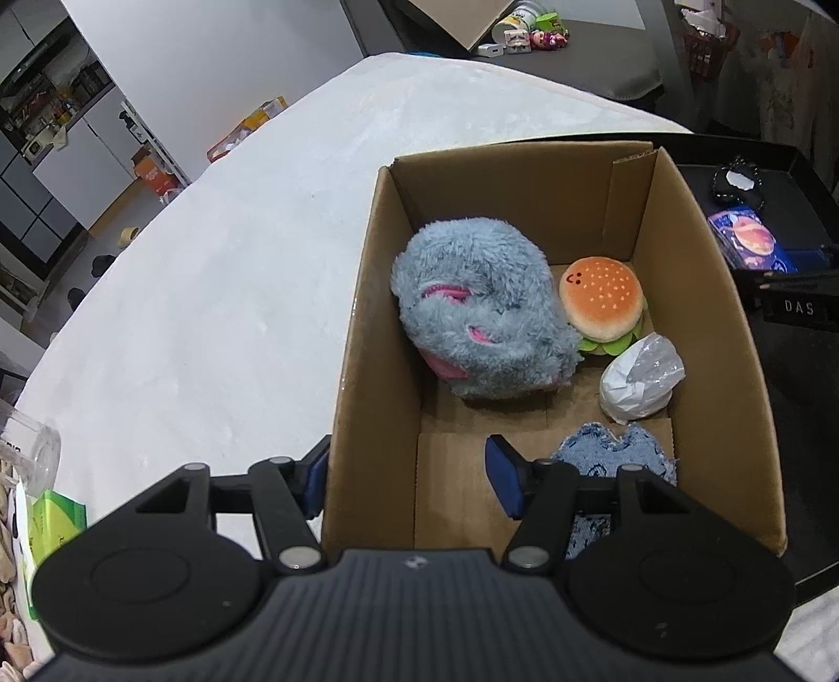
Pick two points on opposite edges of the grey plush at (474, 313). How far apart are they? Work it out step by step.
Real size: about 7.0 cm
Endpoints: (411, 342), (552, 280)
Apparent size = sqrt((552 - 411)^2 + (342 - 280)^2) = 154 px
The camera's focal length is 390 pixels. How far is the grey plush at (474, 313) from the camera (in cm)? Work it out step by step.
Distance = focal length * real size / apparent size = 390 * 7.0 / 154 = 17.7 cm
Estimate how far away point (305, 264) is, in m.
0.330
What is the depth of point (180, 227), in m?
0.467
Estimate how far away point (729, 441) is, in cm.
11.2
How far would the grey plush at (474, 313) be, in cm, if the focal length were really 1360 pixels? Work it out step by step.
Distance = focal length * real size / apparent size = 1360 * 7.0 / 154 = 61.8 cm
